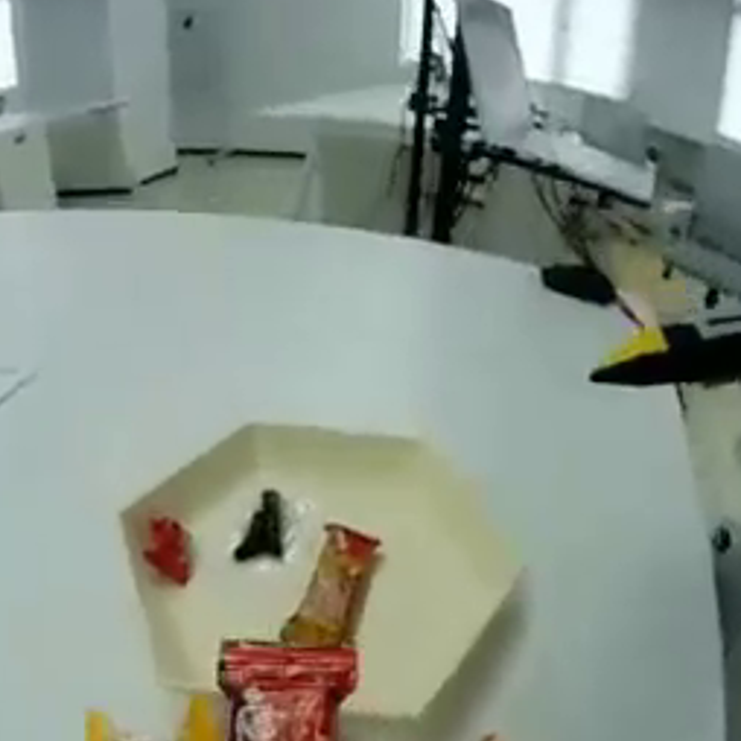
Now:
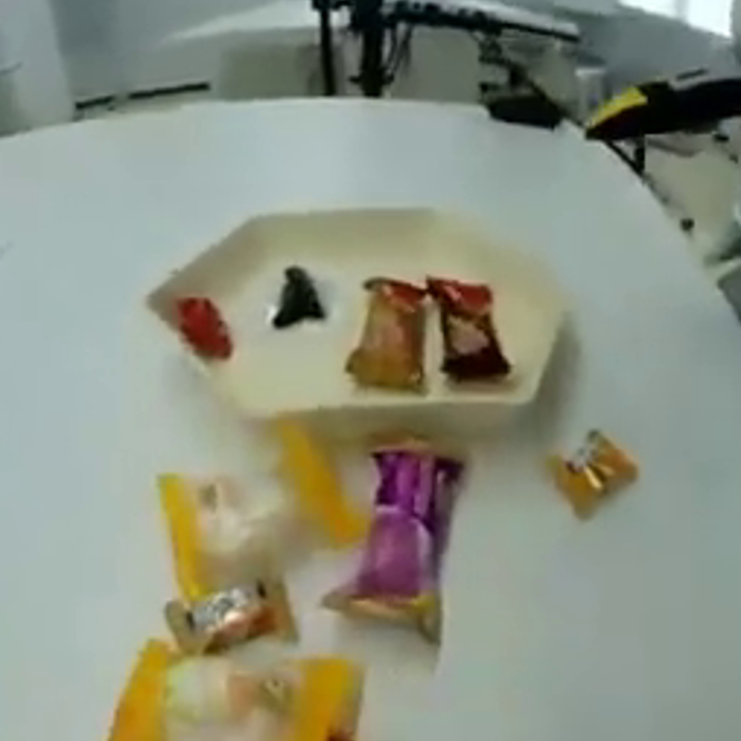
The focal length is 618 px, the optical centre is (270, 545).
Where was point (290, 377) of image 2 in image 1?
[229, 629]
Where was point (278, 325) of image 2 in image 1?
[238, 557]
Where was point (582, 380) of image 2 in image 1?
[516, 654]
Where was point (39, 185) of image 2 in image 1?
[87, 293]
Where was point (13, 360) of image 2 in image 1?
[9, 523]
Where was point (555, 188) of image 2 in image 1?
[573, 403]
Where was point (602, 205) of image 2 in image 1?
[621, 423]
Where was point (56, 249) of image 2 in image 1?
[78, 391]
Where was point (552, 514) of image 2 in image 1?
out of view
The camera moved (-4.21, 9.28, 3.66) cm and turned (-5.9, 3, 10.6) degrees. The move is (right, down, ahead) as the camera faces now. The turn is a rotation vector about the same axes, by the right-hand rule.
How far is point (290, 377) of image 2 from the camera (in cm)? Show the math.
In image 1: (229, 629)
Lens distortion: small
Corrected for the turn = (229, 629) rotated by (5.9, -3, -10.6) degrees = (207, 574)
Disparity in y = 574 − 377 = 197 px
Pixels from centre = 574 − 545 = 29 px
Depth = (focal length × move down − pixels from centre × move ahead) ÷ disparity = (618 × 9.28 − 29 × 3.66) ÷ 197 = (5735.04 − 106.14) ÷ 197 = 5628.9 ÷ 197 = 28.6 cm
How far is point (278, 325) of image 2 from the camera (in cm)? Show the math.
In image 1: (238, 557)
Lens distortion: too large to triangulate
Depth ≈ 31.3 cm
